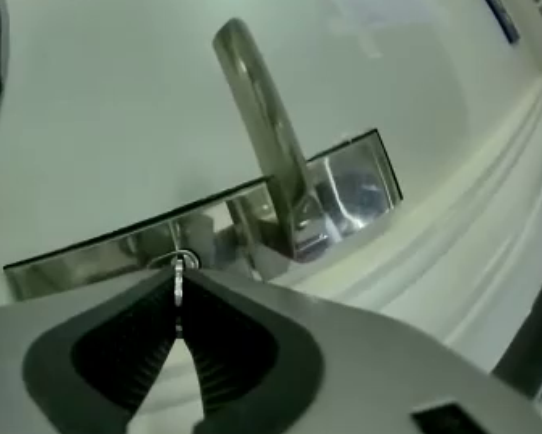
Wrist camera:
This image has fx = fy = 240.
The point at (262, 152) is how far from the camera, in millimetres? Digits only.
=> 123
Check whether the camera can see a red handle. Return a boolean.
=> false
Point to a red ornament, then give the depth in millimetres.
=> not in this picture
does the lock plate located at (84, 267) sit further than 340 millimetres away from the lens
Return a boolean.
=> false
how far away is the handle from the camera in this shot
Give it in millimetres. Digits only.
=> 114
